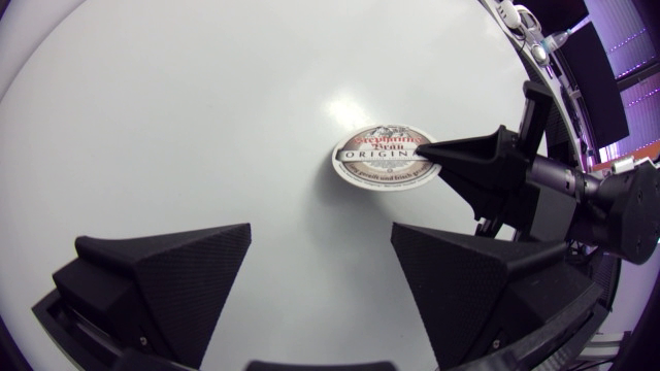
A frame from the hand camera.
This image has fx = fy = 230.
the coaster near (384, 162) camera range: 7.6 inches.
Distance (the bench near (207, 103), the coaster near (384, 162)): 7.1 inches.
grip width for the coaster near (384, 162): 3.1 inches.
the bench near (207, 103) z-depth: 8.4 inches.
